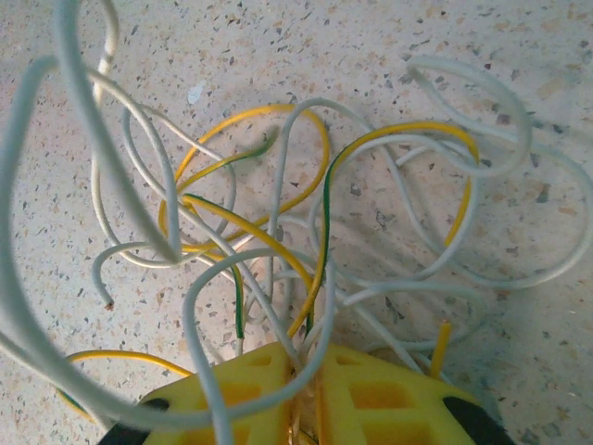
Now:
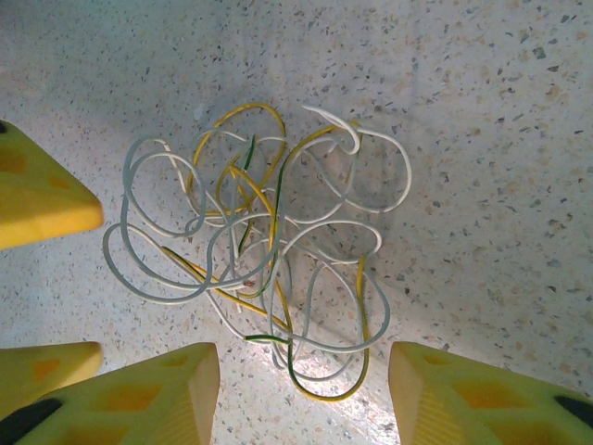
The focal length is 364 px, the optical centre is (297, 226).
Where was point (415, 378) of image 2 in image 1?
on the gripper
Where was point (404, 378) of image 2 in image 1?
on the gripper
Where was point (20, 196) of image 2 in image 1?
out of view
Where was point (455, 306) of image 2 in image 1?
out of view
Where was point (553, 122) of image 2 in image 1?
out of view
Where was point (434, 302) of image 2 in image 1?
out of view
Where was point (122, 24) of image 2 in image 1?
out of view
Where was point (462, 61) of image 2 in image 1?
out of view
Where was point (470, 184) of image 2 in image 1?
out of view
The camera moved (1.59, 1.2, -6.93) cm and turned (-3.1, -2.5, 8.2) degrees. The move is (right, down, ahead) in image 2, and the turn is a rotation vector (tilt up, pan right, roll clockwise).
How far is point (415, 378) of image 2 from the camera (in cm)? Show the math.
In image 1: it moves with the camera, so can't triangulate
Estimated depth ~ 7.4 cm
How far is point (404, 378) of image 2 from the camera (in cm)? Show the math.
In image 1: it moves with the camera, so can't triangulate
Estimated depth ~ 8.2 cm
